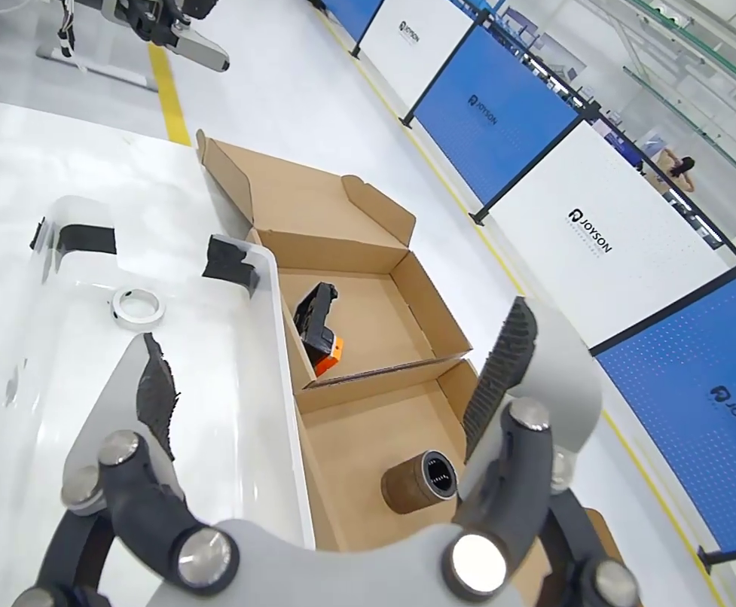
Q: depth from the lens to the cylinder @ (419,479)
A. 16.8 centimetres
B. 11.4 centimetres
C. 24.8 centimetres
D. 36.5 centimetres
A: D
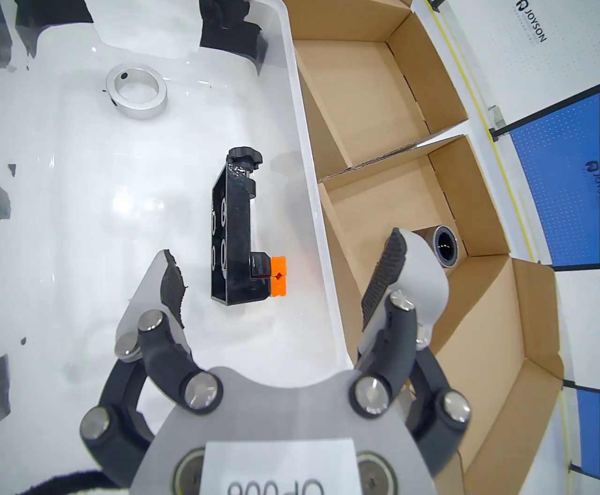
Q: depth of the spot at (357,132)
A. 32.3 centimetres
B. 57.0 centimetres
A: A
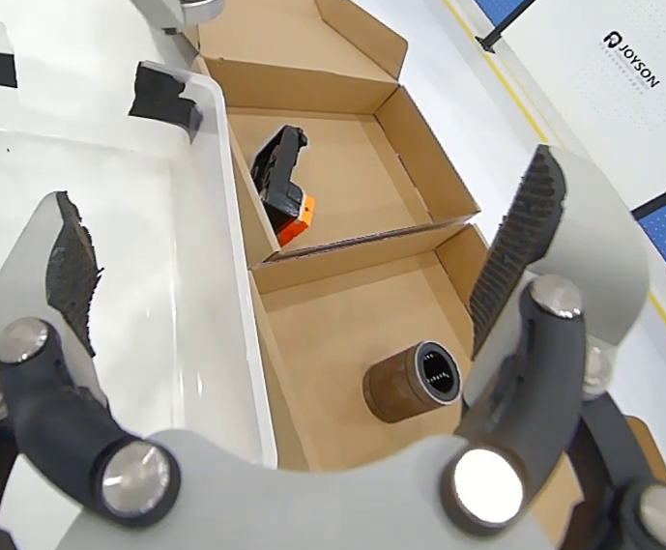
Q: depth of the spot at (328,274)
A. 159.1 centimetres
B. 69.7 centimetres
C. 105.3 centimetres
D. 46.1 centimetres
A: D
